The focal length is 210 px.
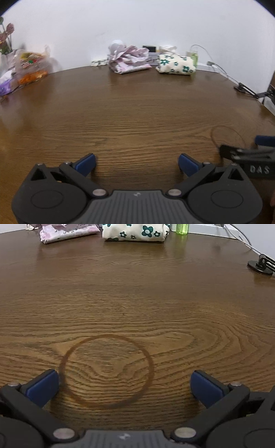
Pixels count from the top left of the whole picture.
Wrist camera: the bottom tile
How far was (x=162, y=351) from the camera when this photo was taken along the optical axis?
0.179 meters

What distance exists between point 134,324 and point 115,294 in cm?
6.1

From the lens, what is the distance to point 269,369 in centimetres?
16.3

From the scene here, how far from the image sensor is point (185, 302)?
0.238 m

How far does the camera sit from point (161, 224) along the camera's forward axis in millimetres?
374

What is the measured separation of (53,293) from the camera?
245mm

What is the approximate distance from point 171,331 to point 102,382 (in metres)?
0.084

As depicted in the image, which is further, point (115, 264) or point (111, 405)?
point (115, 264)

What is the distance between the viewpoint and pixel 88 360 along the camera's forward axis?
0.167 metres

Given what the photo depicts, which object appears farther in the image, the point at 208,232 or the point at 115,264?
the point at 208,232

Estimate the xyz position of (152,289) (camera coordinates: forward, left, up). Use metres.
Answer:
(0.258, -0.019, 0.059)

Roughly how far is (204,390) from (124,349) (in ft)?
0.274

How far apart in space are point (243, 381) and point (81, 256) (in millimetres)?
318

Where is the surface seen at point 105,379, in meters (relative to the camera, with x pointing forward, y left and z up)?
(0.154, 0.024, -0.033)

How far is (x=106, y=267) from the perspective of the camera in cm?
30.6

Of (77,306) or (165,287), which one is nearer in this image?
(77,306)

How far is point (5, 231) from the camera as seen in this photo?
1.891 ft
